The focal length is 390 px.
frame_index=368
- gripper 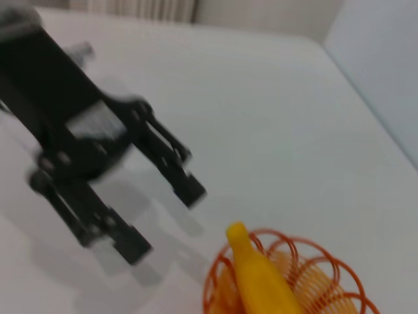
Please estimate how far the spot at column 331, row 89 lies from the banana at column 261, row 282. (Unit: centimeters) 36.7
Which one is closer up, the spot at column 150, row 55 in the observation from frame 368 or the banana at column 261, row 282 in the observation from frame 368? banana at column 261, row 282 in the observation from frame 368
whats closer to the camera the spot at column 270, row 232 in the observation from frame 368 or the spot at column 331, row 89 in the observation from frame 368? spot at column 270, row 232 in the observation from frame 368
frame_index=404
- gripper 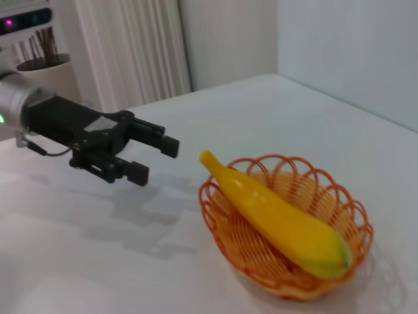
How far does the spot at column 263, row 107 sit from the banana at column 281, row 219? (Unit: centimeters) 36.5
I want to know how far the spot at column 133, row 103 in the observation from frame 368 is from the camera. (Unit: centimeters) 25.8
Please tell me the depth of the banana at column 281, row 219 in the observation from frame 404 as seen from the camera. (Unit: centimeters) 31.3
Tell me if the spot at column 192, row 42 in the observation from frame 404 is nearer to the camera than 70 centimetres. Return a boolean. False
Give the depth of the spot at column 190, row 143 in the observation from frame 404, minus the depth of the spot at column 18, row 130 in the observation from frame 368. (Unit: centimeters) 21.1
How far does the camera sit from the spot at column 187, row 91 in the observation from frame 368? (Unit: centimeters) 46.4
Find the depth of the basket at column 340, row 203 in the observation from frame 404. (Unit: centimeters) 34.8
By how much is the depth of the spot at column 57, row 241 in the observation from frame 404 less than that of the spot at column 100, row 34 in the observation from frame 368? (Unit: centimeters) 9.4
